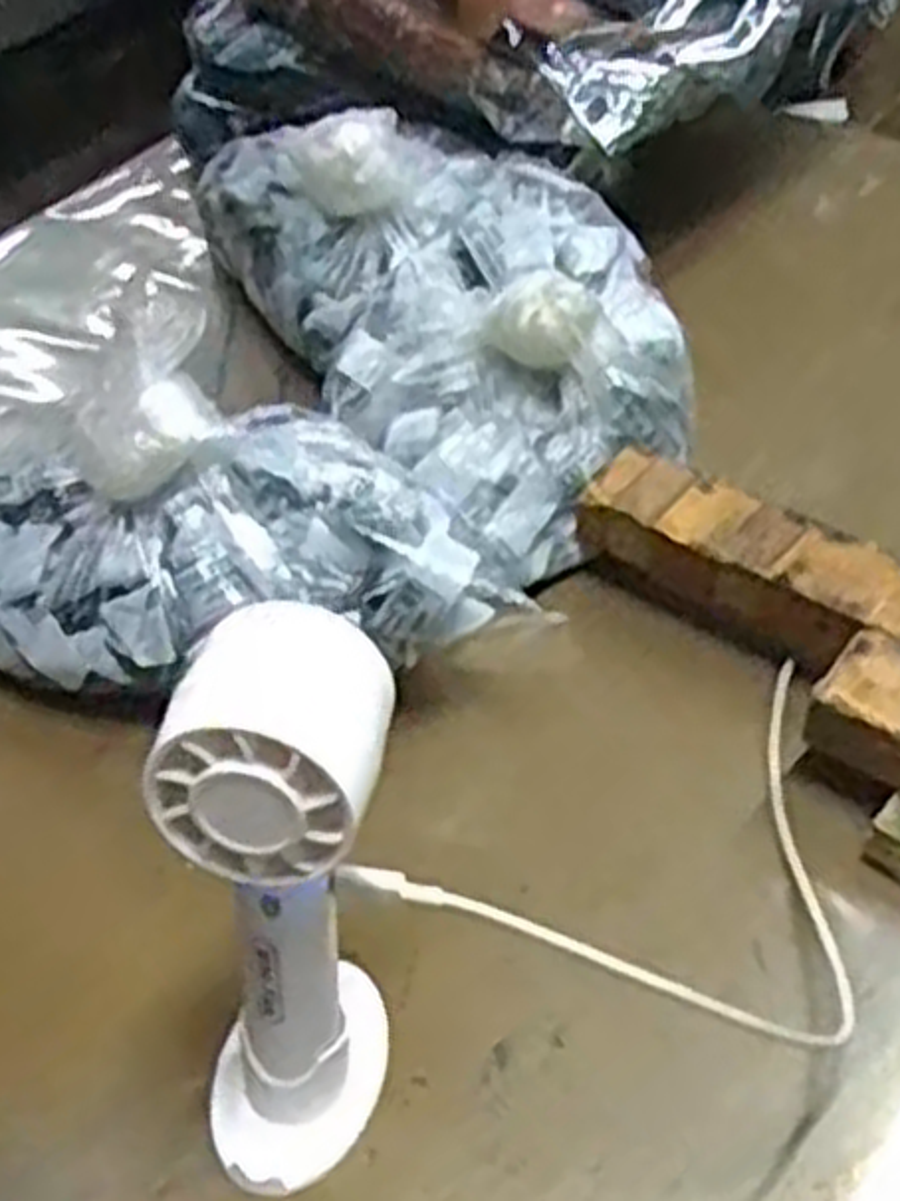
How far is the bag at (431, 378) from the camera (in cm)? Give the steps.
Opposite edges: (197, 172), (578, 556)
Actual span ≈ 23.3 cm
Span in the image = √((578 − 197)² + (556 − 172)²) = 541 px
Focal length ≈ 1420 px
Depth = focal length × actual span / span in the image = 1420 × 23.3 / 541 = 61.2 cm
